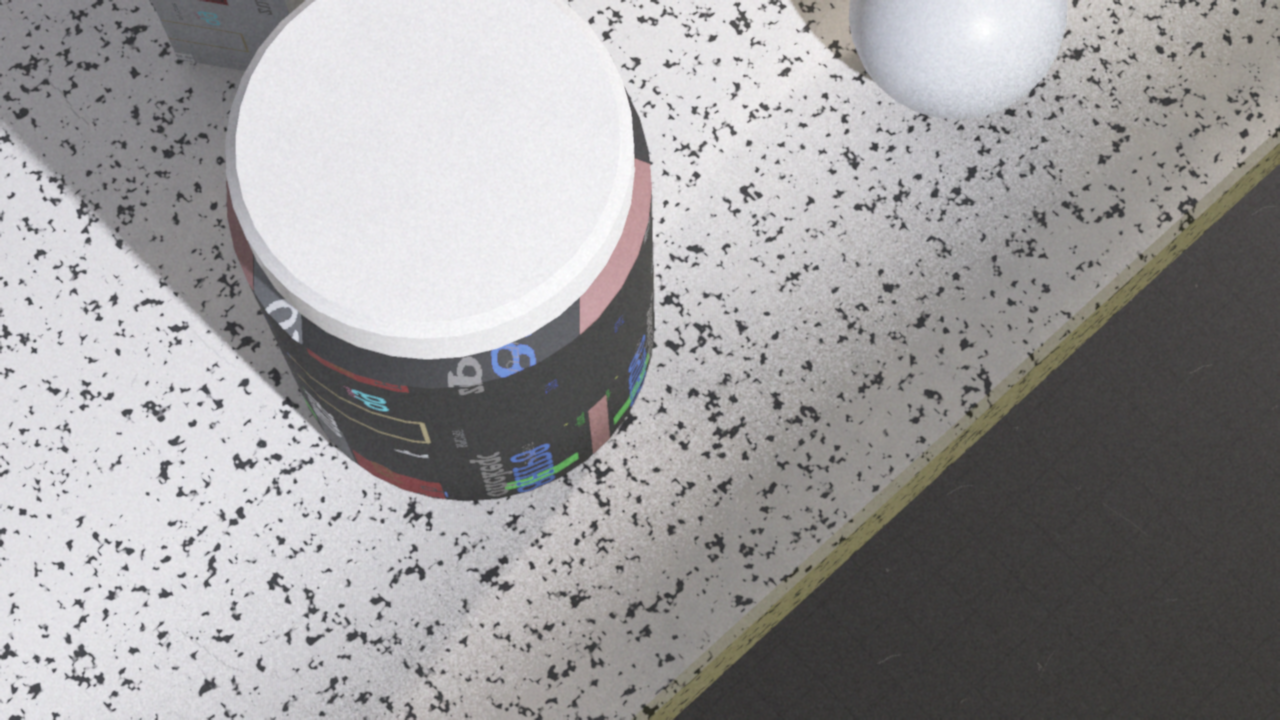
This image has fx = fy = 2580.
| point (607, 267) or point (506, 678) in front | point (607, 267) |
| point (82, 656) or point (404, 258) in front | point (404, 258) |
| the jar located at (448, 235) or point (748, 583) in front | the jar located at (448, 235) |
| lens-to-point (274, 137) distance | 41.6 cm |
| sensor-to-point (327, 378) distance | 43.8 cm |
| est. distance the jar located at (448, 235) to point (82, 656) | 13.7 cm |
| distance between point (607, 267) and point (506, 678) | 10.3 cm |
